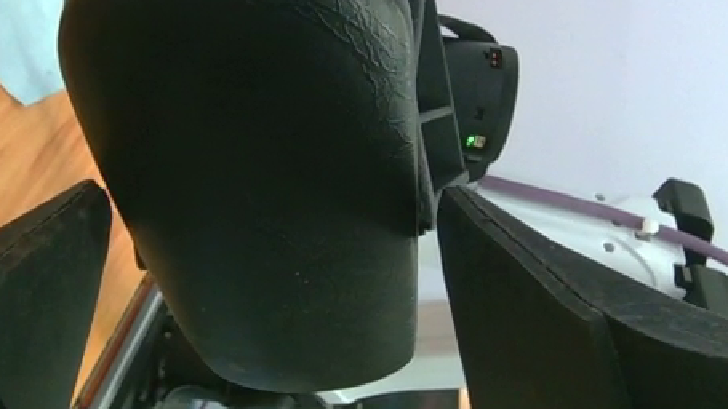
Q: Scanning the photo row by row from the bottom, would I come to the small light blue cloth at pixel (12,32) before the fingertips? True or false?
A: False.
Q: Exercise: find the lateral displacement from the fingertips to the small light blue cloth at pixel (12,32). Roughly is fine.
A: Left: 0.16 metres.
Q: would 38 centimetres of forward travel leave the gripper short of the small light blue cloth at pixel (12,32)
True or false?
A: False.
